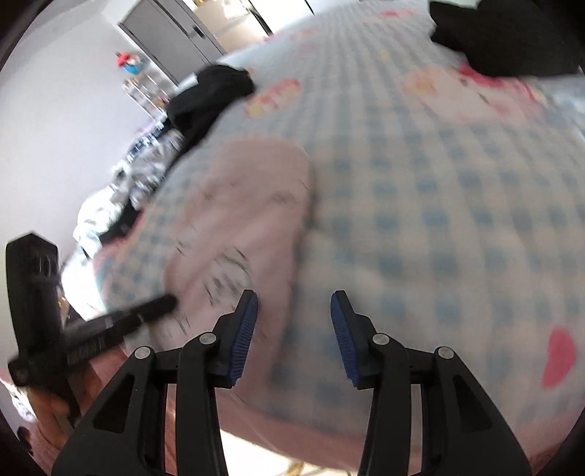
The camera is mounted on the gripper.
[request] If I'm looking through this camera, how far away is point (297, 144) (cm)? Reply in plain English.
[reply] It's about 21.3cm away.
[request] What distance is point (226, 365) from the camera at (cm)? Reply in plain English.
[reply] Its depth is about 6.5cm.
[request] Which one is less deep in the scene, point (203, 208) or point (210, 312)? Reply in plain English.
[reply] It's point (210, 312).
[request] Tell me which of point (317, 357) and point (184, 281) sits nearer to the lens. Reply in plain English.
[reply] Point (317, 357) is nearer the lens.
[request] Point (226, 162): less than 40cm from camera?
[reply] Yes
